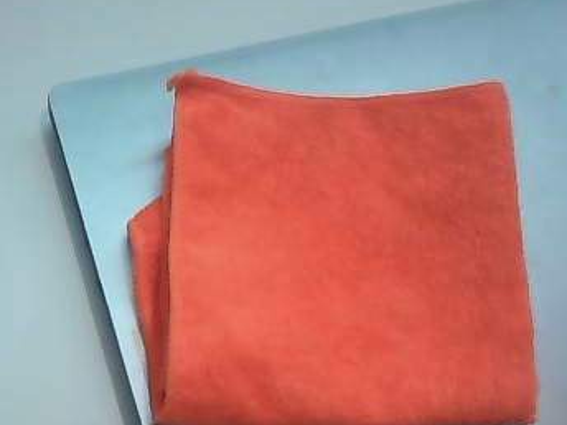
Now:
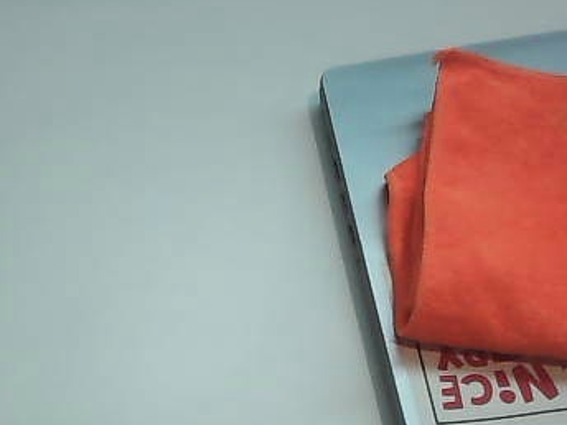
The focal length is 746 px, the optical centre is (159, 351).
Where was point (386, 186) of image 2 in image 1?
[128, 239]
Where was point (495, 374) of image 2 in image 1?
out of view
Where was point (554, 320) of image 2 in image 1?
[312, 394]
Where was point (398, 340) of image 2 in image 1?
[155, 423]
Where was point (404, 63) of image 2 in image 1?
[142, 77]
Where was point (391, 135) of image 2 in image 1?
[131, 170]
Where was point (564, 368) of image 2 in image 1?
out of view
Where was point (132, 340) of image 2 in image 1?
out of view
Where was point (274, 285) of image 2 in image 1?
[17, 356]
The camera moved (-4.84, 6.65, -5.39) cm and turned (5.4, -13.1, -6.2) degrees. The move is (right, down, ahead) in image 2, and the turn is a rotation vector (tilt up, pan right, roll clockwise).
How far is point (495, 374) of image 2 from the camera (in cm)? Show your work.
Same point in image 1: out of view, so can't triangulate
Depth by eye: about 33.7 cm
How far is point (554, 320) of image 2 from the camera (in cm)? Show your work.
Same point in image 1: (312, 394)
Lens distortion: small
Without the rotation = (312, 394) rotated by (-5.4, 13.1, 6.2) degrees = (494, 499)
Disparity in y = 499 - 320 = 179 px
Pixels from centre = 499 - 351 = 148 px
Depth = (focal length * move down - pixels from centre * move ahead) / disparity = (746 * 6.65 - 148 * (-5.39)) / 179 = (4960.9 - (-797.72)) / 179 = 5758.62 / 179 = 32.2 cm
